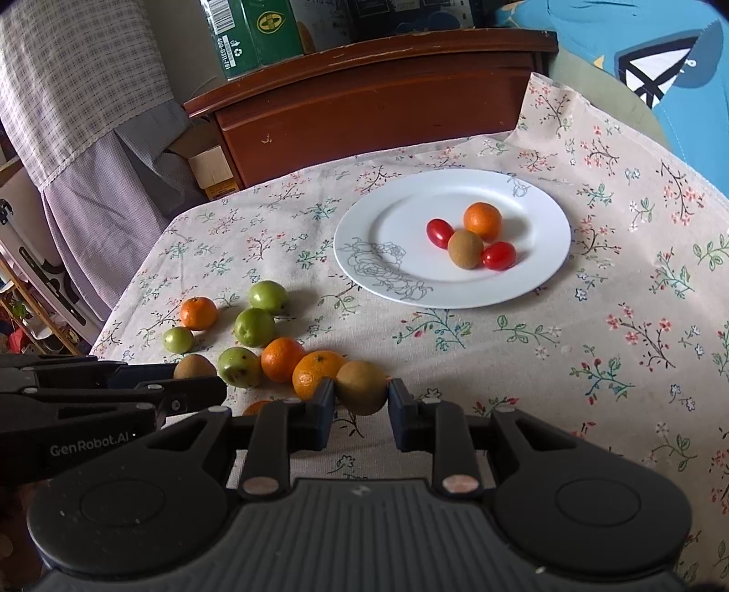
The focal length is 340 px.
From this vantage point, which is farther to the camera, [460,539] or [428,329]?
[428,329]

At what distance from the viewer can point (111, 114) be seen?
422mm

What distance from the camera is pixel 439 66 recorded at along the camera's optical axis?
0.332 metres

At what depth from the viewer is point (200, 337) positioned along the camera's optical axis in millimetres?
272

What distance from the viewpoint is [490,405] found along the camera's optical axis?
0.566 ft

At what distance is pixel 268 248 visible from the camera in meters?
0.339

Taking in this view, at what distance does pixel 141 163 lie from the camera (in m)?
0.495

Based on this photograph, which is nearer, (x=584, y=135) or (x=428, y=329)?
(x=428, y=329)

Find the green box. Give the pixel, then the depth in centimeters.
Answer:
(255, 36), 29.8 centimeters

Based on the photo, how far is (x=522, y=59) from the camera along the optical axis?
0.309m

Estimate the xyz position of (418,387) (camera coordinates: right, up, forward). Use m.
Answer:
(0.034, -0.047, 0.193)

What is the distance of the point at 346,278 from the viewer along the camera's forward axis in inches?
10.93

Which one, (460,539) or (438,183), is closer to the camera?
(460,539)

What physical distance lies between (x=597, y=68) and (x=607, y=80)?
0.070ft

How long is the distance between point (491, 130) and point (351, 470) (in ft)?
1.429

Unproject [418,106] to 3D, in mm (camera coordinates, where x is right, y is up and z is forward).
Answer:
(73, 256, 376)

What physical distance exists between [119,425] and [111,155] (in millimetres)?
607

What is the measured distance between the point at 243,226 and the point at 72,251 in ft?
1.538
